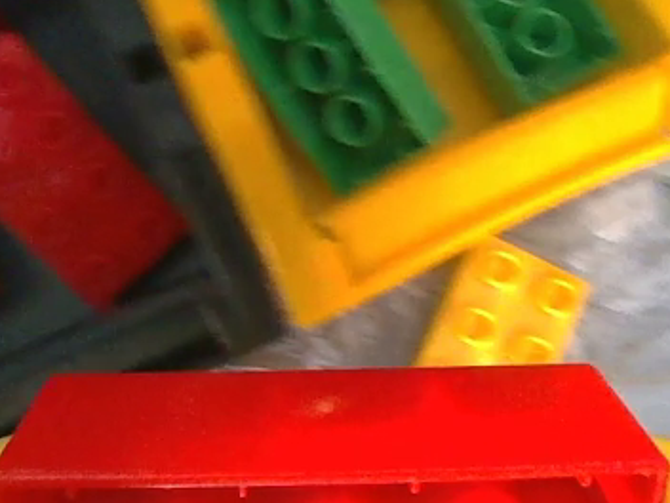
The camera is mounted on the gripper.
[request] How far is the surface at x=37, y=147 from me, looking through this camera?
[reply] 0.173 m
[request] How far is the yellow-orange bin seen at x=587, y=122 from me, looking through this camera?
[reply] 0.176 m
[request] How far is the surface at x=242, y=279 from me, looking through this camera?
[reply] 0.159 m
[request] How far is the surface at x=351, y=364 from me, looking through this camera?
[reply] 0.211 m
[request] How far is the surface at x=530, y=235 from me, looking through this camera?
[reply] 0.218 m
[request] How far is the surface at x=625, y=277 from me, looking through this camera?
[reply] 0.219 m
